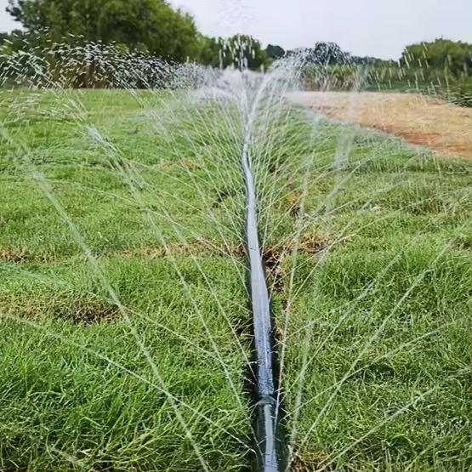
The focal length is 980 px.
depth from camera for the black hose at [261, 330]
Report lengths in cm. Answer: 388
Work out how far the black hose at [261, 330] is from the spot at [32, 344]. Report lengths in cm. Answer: 89
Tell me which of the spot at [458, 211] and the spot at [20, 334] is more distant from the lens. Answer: spot at [458, 211]
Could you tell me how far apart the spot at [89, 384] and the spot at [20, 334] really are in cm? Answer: 41
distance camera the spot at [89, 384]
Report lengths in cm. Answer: 356
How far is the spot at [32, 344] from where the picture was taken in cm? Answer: 374
